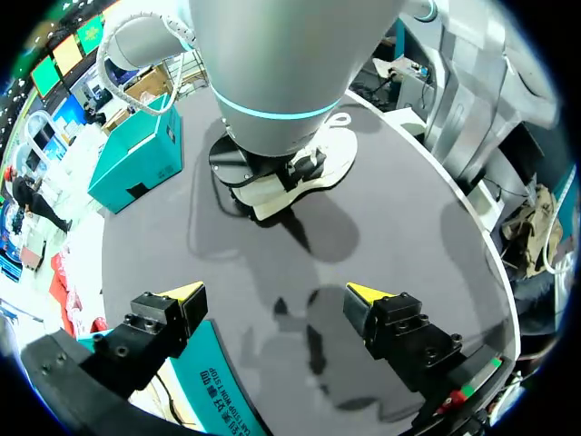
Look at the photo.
Q: From where this photo was taken, how far away is the spot at pixel x=272, y=381?
[A] 22.9 cm
[B] 69.1 cm
[C] 39.8 cm
A: [A]
Q: How far is the spot at pixel x=305, y=273 away from the spot at pixel x=272, y=381?
[A] 20.1 cm
[B] 14.0 cm
A: [A]
Q: At what distance from the camera does the spot at pixel x=305, y=86 appear?
[A] 13.8 cm
[B] 4.3 cm
[C] 7.7 cm
A: [C]
Q: Farther one, the spot at pixel x=155, y=81 or the spot at pixel x=331, y=159?
[A] the spot at pixel x=331, y=159
[B] the spot at pixel x=155, y=81
A: [B]
Q: Work out how far the spot at pixel x=123, y=252 is from the spot at pixel x=436, y=158.
[A] 667.8 cm
[B] 206.6 cm
[C] 371.4 cm
[D] 114.9 cm
A: [D]
